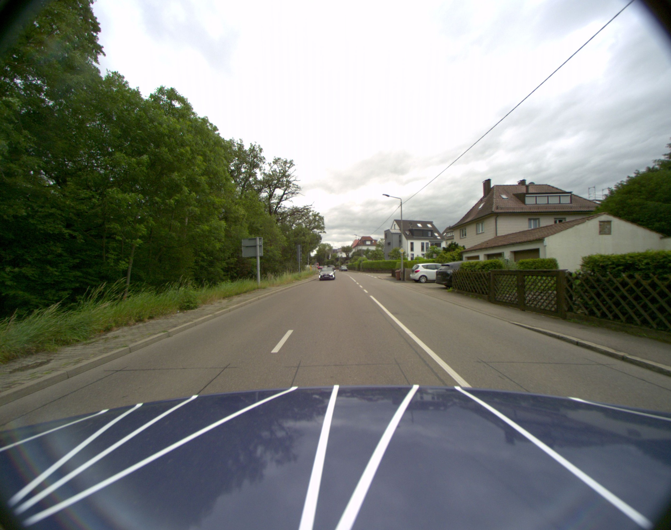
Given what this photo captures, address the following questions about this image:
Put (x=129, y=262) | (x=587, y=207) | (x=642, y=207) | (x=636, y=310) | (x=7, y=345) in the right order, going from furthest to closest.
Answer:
(x=587, y=207)
(x=642, y=207)
(x=129, y=262)
(x=636, y=310)
(x=7, y=345)

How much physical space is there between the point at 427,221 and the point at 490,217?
4204cm

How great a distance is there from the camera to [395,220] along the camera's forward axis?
6440 centimetres

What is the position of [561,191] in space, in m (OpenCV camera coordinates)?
(23.75, -8.08, 24.95)

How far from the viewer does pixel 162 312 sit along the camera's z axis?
290 inches

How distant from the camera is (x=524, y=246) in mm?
14358

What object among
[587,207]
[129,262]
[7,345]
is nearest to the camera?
[7,345]

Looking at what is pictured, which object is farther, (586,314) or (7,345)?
(586,314)

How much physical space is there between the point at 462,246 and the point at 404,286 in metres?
12.9

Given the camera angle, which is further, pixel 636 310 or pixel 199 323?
pixel 199 323

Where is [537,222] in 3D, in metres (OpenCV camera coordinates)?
(20.73, -4.65, 24.35)

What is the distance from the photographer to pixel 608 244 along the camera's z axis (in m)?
12.7

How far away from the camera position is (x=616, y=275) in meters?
5.38

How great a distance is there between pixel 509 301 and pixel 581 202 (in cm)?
2606

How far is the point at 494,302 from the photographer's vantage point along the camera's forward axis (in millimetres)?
9247

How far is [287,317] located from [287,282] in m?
13.9

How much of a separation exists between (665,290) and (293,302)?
1069 cm

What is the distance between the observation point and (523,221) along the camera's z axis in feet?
79.1

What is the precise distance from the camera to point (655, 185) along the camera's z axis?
13512 mm

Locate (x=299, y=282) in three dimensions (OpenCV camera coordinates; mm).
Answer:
(-3647, 1464, 22833)

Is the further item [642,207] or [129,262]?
[642,207]

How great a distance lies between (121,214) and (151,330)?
520 cm

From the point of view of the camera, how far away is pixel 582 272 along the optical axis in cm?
598
